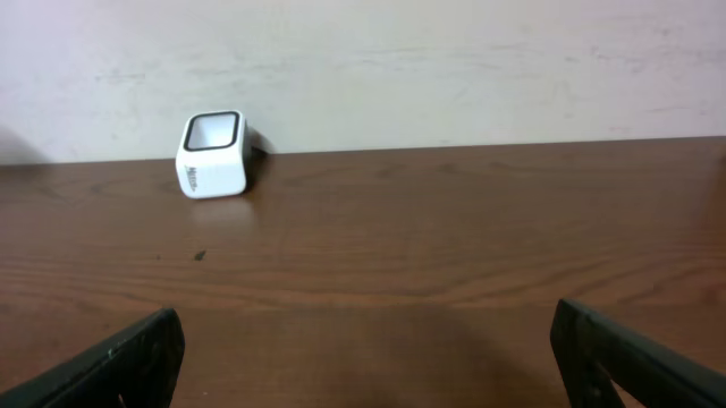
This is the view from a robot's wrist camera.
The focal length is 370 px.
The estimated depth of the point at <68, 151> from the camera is 64.7 centimetres.
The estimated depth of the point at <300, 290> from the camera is 34.1 centimetres.
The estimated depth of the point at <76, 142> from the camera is 63.7 centimetres.
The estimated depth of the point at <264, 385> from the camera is 26.1 centimetres.
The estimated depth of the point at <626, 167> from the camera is 50.5 centimetres.
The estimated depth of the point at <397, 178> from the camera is 51.9 centimetres.
